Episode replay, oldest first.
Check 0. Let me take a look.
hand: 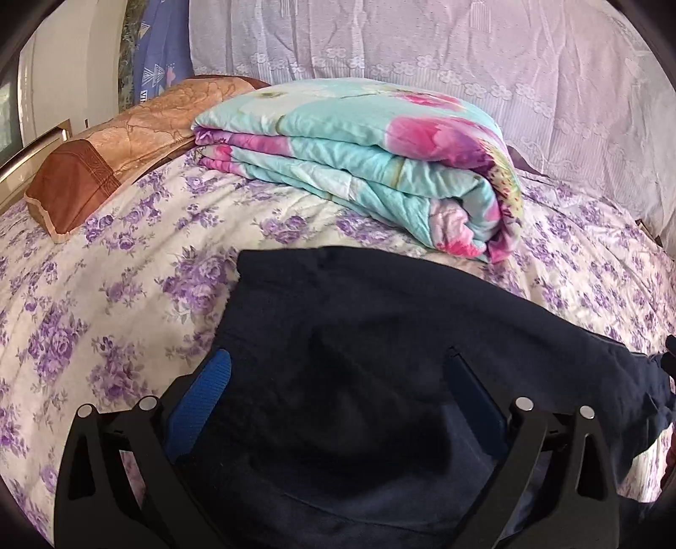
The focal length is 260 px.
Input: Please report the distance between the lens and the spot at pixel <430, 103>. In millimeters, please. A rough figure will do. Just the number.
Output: 314
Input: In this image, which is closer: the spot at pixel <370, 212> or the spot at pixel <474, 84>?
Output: spot at pixel <370, 212>
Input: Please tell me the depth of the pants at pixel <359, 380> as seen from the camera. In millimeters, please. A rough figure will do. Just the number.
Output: 136
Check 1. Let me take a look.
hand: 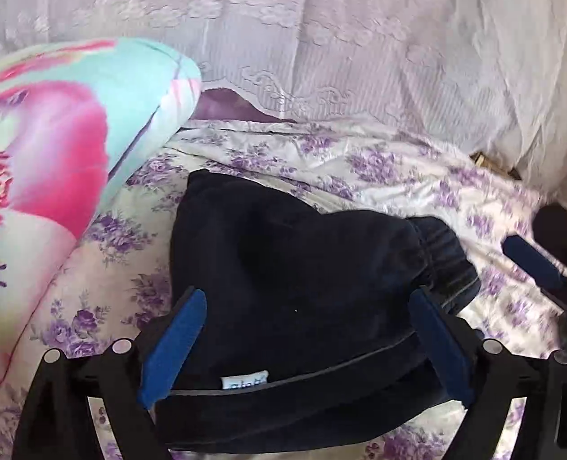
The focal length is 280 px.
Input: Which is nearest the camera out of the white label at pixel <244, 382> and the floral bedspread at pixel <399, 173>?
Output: white label
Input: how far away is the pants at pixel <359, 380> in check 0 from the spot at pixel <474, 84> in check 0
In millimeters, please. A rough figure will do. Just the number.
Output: 617
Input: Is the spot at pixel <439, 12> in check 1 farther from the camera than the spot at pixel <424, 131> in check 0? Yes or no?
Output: Yes.
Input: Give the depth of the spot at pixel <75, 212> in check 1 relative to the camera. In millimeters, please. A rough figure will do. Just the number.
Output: 147
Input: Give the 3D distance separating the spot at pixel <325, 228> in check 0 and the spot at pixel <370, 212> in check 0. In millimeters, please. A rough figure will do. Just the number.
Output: 54
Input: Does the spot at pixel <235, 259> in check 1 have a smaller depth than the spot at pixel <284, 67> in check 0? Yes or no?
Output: Yes.
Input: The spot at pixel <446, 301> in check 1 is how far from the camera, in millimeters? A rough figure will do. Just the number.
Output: 201
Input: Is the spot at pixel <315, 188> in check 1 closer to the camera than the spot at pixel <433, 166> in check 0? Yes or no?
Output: No.
